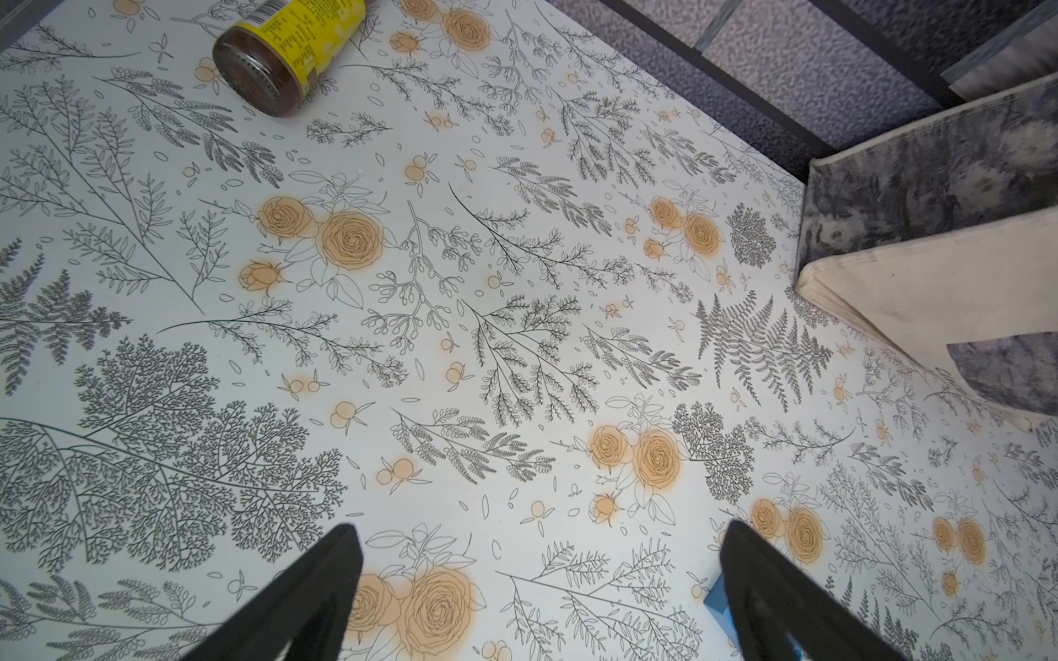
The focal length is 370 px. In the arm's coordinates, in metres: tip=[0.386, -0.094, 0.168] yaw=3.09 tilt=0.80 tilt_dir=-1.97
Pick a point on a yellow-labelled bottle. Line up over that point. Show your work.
Yellow-labelled bottle: at (285, 52)
Spot straight below the gripper: (455, 479)
Error right in the picture ≈ -0.116 m
Error up in the picture ≈ 0.228 m
Picture right, in the arm's axes = (cos(yaw), sin(yaw)) = (cos(3.09), sin(3.09)) = (-0.999, 0.052)
Picture up, in the arm's axes = (-sin(yaw), cos(yaw)) = (-0.052, -0.999)
Move = error right * picture right + error up * picture up = -0.116 * (-0.999, 0.052) + 0.228 * (-0.052, -0.999) = (0.104, -0.234) m
Goal = tip + move = (0.386, -0.094) + (0.104, -0.234) = (0.490, -0.328) m
Distance to move = sqrt(0.104^2 + (-0.234)^2) = 0.256 m
Already lined up (within 0.02 m)? 0.256 >= 0.02, so no
